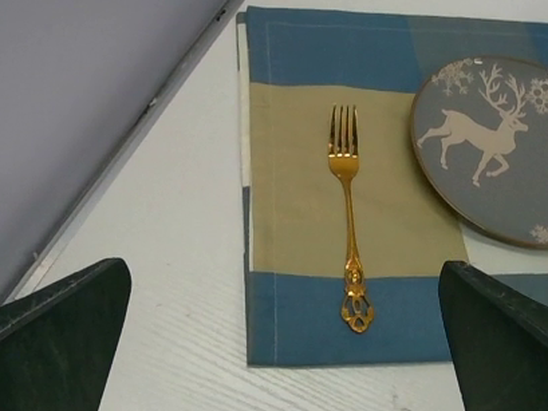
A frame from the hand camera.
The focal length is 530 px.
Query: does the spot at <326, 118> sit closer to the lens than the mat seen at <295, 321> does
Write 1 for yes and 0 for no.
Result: 0
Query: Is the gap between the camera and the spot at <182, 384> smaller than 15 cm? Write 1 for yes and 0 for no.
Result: 0
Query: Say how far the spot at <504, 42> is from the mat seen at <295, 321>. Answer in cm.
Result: About 39.0 cm
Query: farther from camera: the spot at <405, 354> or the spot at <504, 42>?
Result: The spot at <504, 42>
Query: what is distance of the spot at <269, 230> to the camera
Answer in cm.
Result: About 42.7 cm
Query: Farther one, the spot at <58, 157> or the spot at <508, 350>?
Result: The spot at <58, 157>
